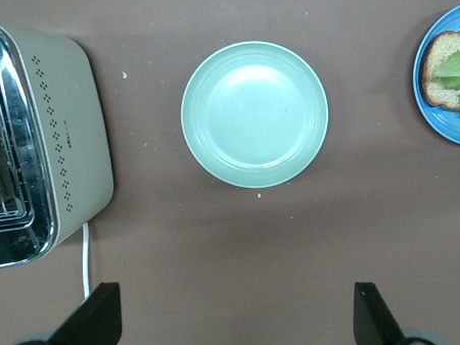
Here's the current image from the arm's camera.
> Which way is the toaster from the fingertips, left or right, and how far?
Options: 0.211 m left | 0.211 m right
0.211 m left
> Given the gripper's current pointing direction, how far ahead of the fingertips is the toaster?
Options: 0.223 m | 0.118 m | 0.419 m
0.223 m
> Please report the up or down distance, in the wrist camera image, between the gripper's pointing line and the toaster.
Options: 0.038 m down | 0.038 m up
0.038 m up
